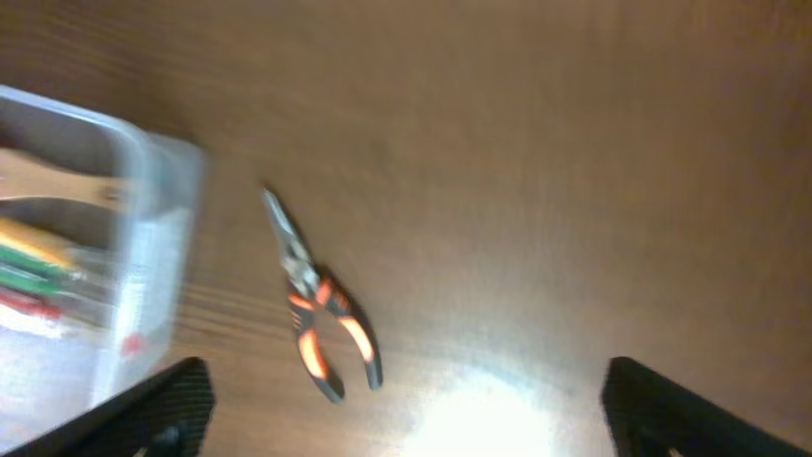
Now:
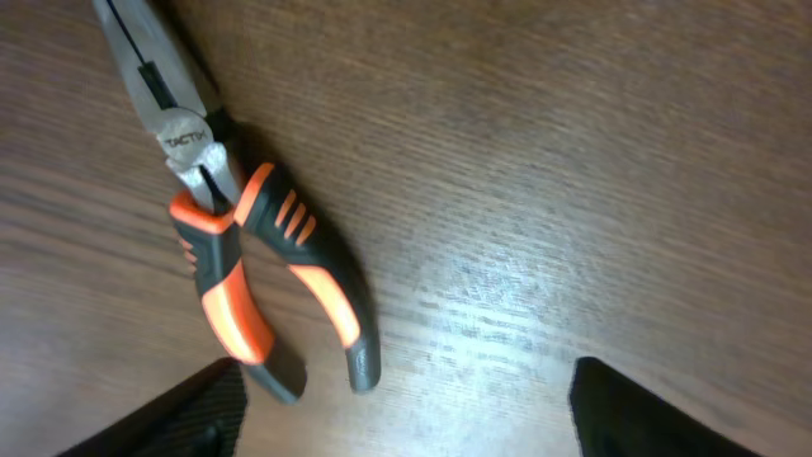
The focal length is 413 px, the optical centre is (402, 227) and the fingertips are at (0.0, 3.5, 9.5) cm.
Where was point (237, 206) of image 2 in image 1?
[318, 294]
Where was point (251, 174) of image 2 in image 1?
[323, 281]
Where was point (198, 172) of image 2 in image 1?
[302, 281]
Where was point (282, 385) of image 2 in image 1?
[335, 392]
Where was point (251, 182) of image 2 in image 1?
[324, 284]
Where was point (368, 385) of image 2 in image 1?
[378, 384]
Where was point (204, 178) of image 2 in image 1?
[304, 284]
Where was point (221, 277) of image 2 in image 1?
[308, 330]
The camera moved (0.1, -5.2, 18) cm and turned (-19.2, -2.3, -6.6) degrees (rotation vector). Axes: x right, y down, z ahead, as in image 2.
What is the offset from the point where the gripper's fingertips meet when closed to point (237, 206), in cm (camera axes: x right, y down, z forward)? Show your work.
Match in image 1: (318, 294)
Lens distortion: small
With the camera's turn undone = (318, 294) rotated by (19.2, 2.3, 6.6) degrees = (336, 145)
Shift in x = 336 - 237 = 99 px
Pixels from centre = 336 - 402 = -66 px
Depth = (focal length * move right - pixels from centre * move ahead) / shift = (413 * 0.1 - (-66) * 18) / 99 = (41.3 - (-1188)) / 99 = 1229.3 / 99 = 12.4 cm
Right of the camera = (x - centre x) * depth / focal length = (237 - 402) * 12.4 / 413 = -5.0 cm
Down from the camera = (y - centre y) * depth / focal length = (206 - 227) * 12.4 / 413 = -0.6 cm
From the fingertips = (right, down, depth) - fingertips = (-5.0, -0.6, 12.4) - (0.0, 3.5, 9.5) = (-5.0, -4.1, 2.9) cm
Between the fingers? no
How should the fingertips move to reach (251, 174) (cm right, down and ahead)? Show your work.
Match in image 1: (323, 281)
Lens distortion: small
With the camera's turn undone = (323, 281) rotated by (19.2, 2.3, 6.6) degrees = (341, 133)
Shift in x = 341 - 251 = 90 px
Pixels from centre = 341 - 402 = -61 px
Depth = (focal length * move right - pixels from centre * move ahead) / shift = (413 * 0.1 - (-61) * 18) / 90 = (41.3 - (-1098)) / 90 = 1139.3 / 90 = 12.7 cm
Right of the camera = (x - centre x) * depth / focal length = (251 - 402) * 12.7 / 413 = -4.6 cm
Down from the camera = (y - centre y) * depth / focal length = (174 - 227) * 12.7 / 413 = -1.6 cm
From the fingertips = (right, down, depth) - fingertips = (-4.6, -1.6, 12.7) - (0.0, 3.5, 9.5) = (-4.6, -5.1, 3.2) cm
Between the fingers? no
